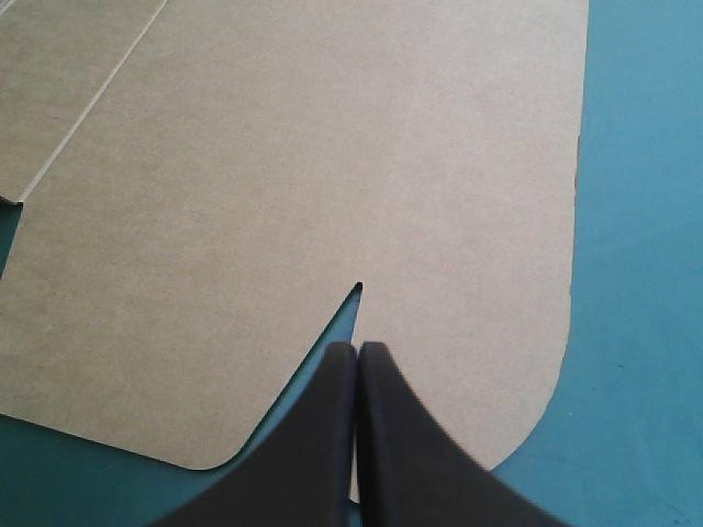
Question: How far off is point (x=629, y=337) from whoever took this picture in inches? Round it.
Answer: 10 inches

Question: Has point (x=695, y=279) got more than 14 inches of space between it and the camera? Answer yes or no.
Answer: no

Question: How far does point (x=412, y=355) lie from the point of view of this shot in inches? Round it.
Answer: 10 inches

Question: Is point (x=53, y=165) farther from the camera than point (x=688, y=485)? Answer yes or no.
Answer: yes

